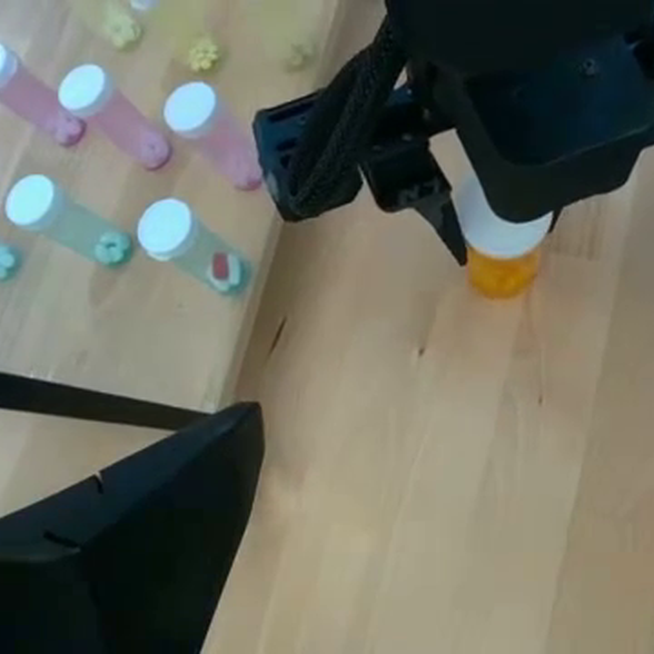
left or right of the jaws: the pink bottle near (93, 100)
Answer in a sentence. Aligning the TCP with the pink bottle near (93, 100) requires a shift to the left.
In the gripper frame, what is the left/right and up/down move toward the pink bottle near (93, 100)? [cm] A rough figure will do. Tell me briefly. It's 17 cm to the left and 6 cm up.
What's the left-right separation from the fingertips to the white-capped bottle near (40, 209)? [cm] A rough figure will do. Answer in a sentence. Relative to the jaws, the side-to-side position of the white-capped bottle near (40, 209) is 19 cm to the left.
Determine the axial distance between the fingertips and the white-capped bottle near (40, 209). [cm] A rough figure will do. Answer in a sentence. In the pointing direction, the distance still to close between the jaws and the white-capped bottle near (40, 209) is 18 cm.
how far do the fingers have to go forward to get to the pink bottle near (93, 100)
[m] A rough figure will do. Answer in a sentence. Measured along the approach axis, the fingertips are short of the pink bottle near (93, 100) by 0.21 m.
